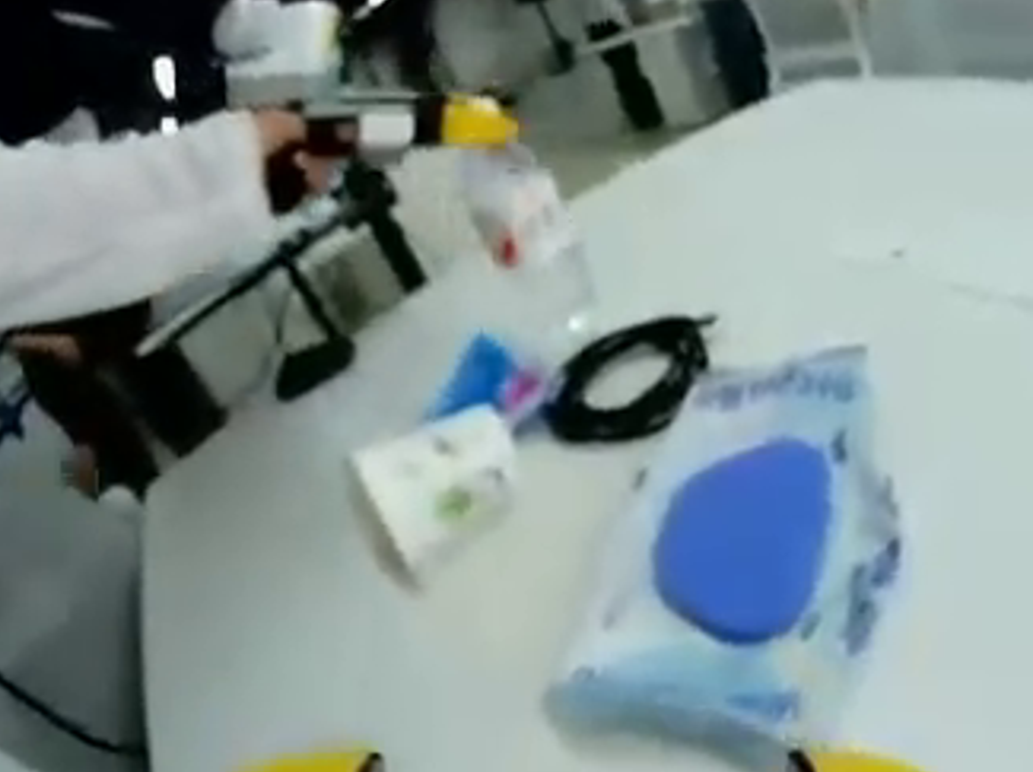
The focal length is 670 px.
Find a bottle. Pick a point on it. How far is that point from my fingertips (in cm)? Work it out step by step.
Where the fingertips would meet: at (620, 731), depth ~ 12.8 cm
Bottle: at (526, 227), depth ~ 42.3 cm
Forward = object depth - fingertip depth = 42.3 - 12.8 = 29.5 cm
Right of the fingertips ~ -3.6 cm
Down from the fingertips ~ -20.6 cm
Total distance = sqrt(forward**2 + right**2 + down**2) = sqrt(29.5**2 + (-3.6)**2 + (-20.6)**2) = 36.2 cm
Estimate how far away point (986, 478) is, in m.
0.256
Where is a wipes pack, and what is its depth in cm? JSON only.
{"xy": [754, 544], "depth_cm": 27.4}
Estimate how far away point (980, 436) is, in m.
0.275
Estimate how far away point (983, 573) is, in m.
0.224
